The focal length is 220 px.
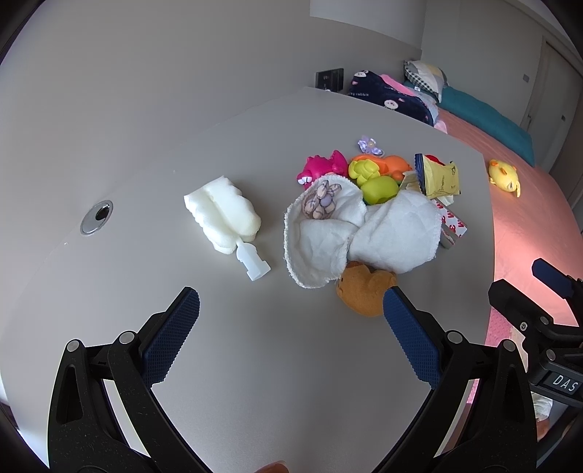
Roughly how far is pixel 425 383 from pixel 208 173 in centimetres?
32.7

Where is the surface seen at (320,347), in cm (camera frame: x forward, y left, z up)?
(14.8, -2.0, -8.4)

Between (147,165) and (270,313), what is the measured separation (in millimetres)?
304

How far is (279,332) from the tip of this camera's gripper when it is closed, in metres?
0.047

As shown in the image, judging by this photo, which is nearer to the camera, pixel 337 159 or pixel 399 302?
pixel 399 302

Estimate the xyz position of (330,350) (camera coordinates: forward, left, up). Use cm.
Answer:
(14.6, -2.8, -8.6)

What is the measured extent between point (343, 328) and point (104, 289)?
9.16 inches

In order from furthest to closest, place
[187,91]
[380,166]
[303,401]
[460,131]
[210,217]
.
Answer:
[460,131], [187,91], [380,166], [210,217], [303,401]

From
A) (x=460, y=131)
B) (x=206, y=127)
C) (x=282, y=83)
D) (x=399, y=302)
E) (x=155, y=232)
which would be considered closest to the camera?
(x=399, y=302)

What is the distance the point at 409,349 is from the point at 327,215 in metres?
0.141

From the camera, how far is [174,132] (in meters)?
0.316

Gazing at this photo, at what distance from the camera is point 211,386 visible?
0.412 feet

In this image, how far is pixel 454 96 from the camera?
1254 mm

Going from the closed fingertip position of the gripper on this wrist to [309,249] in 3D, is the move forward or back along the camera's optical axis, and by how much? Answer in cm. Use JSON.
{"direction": "forward", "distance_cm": 5.2}

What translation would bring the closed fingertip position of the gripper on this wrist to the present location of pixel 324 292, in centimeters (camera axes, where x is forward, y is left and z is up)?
(4.5, -2.6, -1.4)

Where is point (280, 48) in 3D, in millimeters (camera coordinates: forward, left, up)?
(383, 28, 415)

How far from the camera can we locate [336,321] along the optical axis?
160mm

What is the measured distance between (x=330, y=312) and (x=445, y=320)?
10.9cm

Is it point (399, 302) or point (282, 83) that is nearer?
point (399, 302)

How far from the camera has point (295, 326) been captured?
158 mm

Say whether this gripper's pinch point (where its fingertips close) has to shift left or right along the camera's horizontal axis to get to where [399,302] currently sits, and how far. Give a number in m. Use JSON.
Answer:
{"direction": "right", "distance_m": 0.048}

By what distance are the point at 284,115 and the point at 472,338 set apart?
0.447 meters

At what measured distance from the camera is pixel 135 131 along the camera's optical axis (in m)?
0.255

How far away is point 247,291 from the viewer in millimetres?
176

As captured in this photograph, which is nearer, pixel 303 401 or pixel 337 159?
pixel 303 401

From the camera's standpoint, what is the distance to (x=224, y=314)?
0.532 feet

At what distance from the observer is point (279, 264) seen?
0.192m
